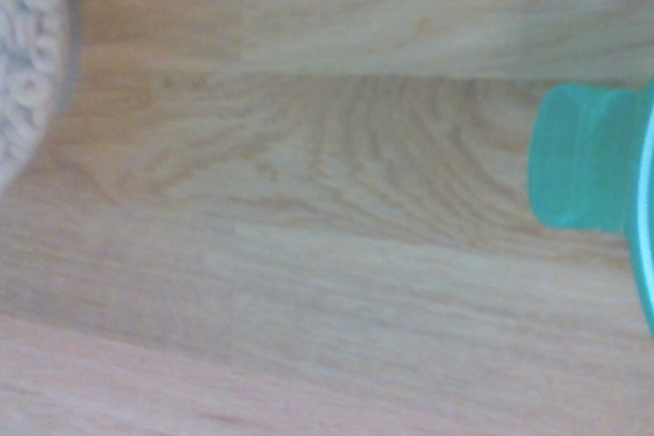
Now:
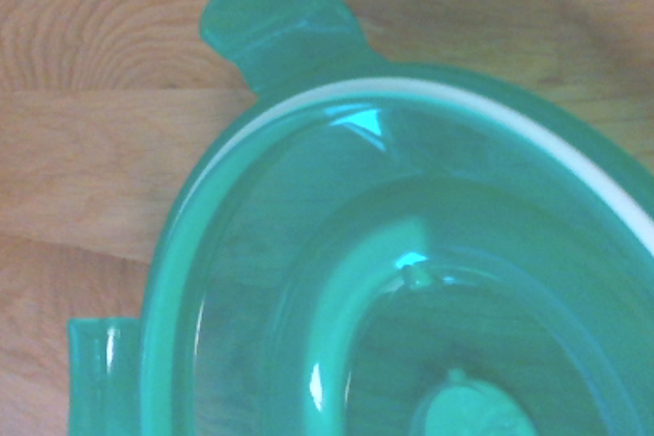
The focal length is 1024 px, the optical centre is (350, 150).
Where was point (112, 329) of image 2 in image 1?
[612, 100]
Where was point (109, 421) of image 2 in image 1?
[605, 195]
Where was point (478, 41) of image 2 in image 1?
out of view
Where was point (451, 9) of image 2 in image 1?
out of view
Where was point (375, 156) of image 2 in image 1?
out of view
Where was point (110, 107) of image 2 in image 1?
out of view
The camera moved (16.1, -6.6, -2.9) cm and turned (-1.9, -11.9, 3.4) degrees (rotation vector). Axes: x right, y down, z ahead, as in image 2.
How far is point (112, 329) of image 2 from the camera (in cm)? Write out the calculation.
Same point in image 1: (612, 100)
Lens distortion: small
With the camera's turn undone = (612, 100) rotated by (1.9, 11.9, -3.4) degrees = (851, 37)
Parallax in x = 851 - 112 = 739 px
Pixels from centre = 851 - 350 = 501 px
Depth = (focal length * move right - pixels from centre * move ahead) / parallax = (1024 * 16.1 - 501 * (-2.9)) / 739 = (16486.4 - (-1452.9)) / 739 = 17939.3 / 739 = 24.3 cm
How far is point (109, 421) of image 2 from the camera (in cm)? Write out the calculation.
Same point in image 1: (605, 195)
Lens distortion: small
With the camera's turn undone = (605, 195) rotated by (1.9, 11.9, -3.4) degrees = (848, 140)
Parallax in x = 848 - 109 = 739 px
Pixels from centre = 848 - 350 = 498 px
Depth = (focal length * move right - pixels from centre * move ahead) / parallax = (1024 * 16.1 - 498 * (-2.9)) / 739 = (16486.4 - (-1444.2)) / 739 = 17930.6 / 739 = 24.3 cm
